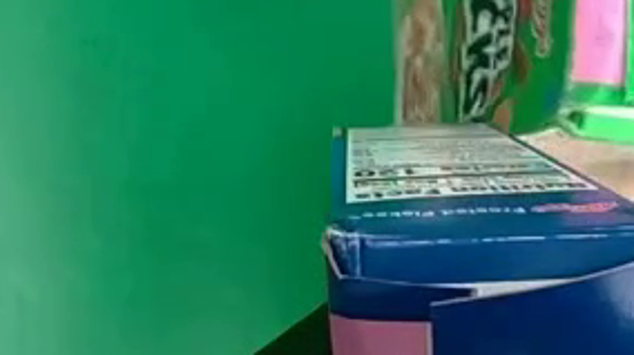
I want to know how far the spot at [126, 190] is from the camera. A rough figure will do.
16 inches.
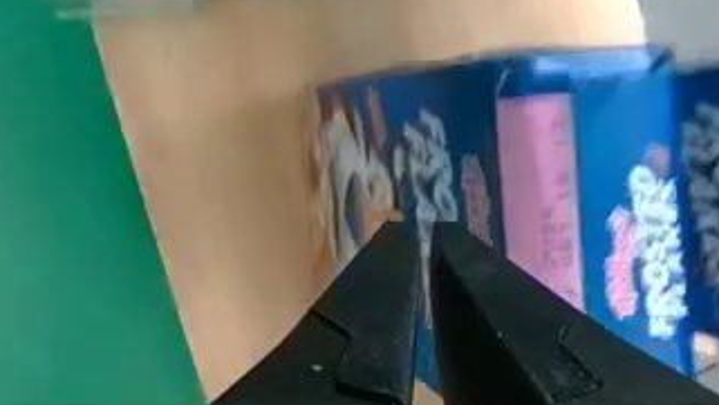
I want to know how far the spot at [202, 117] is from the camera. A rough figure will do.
9 inches.
